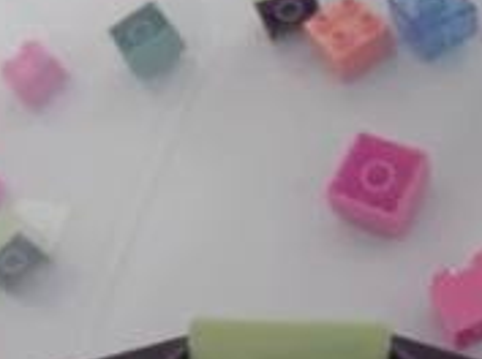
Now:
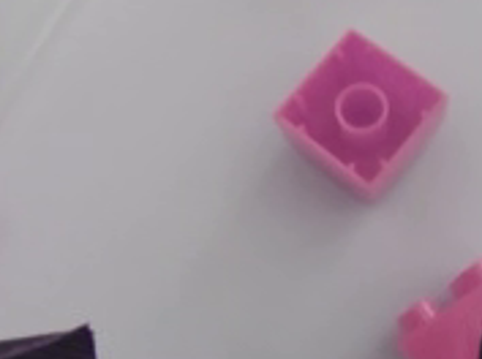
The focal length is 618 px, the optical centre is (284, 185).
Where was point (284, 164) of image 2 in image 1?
[337, 225]
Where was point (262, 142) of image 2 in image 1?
[320, 216]
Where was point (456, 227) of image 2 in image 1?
[458, 232]
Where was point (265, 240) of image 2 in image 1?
[337, 275]
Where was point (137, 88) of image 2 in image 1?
[225, 204]
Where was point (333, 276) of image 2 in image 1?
[387, 284]
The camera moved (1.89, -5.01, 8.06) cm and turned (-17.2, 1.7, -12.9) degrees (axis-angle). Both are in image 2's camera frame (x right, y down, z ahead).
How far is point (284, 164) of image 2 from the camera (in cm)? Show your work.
Same point in image 1: (337, 225)
Lens distortion: small
Corrected for the turn = (337, 225) rotated by (17.2, -1.7, 12.9) degrees = (330, 48)
Disparity in y = 48 - 164 = -116 px
Pixels from centre = 48 - 185 = -137 px
Depth = (focal length × move down - pixels from centre × move ahead) / disparity = (618 × (-5.01) - (-137) × 8.06) / (-116) = (-3096.18 - (-1104.22)) / (-116) = -1991.96 / (-116) = 17.2 cm
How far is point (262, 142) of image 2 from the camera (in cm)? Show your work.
Same point in image 1: (320, 216)
Lens distortion: small
Corrected for the turn = (320, 216) rotated by (17.2, -1.7, 12.9) degrees = (316, 34)
Disparity in y = 34 - 142 = -108 px
Pixels from centre = 34 - 185 = -151 px
Depth = (focal length × move down - pixels from centre × move ahead) / disparity = (618 × (-5.01) - (-151) × 8.06) / (-108) = (-3096.18 - (-1217.06)) / (-108) = -1879.12 / (-108) = 17.4 cm
